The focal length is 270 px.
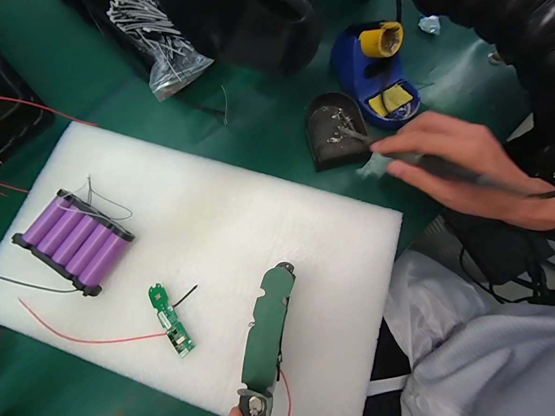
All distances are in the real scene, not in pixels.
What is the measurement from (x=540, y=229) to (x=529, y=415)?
0.548 ft

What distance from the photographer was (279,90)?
40.9cm

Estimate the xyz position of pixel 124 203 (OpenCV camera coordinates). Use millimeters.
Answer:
(-193, -6, 335)

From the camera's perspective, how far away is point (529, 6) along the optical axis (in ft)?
0.909

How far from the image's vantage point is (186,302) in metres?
0.296

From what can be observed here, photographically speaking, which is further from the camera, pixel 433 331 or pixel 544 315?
pixel 433 331

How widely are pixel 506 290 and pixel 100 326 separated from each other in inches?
26.43

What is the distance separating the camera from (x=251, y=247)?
1.018 ft

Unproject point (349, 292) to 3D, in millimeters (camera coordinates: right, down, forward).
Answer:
(79, 94, 292)

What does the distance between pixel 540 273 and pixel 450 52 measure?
1.351 feet

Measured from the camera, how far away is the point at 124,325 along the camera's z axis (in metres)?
0.292

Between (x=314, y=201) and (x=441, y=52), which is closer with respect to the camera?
(x=314, y=201)

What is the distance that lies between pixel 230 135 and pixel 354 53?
20.6 cm

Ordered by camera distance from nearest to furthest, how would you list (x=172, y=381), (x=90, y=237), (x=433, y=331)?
(x=172, y=381) < (x=90, y=237) < (x=433, y=331)

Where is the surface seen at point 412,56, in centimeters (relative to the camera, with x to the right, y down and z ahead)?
(22.3, -25.1, 44.1)

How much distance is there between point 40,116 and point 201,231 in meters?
0.325

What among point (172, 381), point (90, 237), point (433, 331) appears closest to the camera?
point (172, 381)

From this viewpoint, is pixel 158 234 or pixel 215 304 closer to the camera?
pixel 215 304

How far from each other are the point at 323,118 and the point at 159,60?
0.770 ft

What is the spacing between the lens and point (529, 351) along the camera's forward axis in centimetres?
27.3

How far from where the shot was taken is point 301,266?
303 mm

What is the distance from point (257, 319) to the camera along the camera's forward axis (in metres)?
0.203

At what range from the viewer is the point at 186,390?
0.272m
